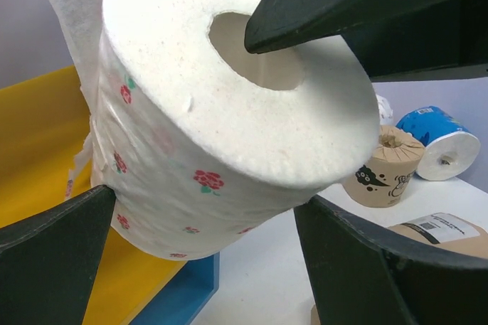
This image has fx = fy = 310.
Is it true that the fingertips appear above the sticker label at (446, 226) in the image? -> yes
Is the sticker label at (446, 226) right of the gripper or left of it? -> right
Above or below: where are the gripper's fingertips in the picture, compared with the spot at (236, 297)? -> above
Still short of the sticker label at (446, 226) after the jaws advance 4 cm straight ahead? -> yes
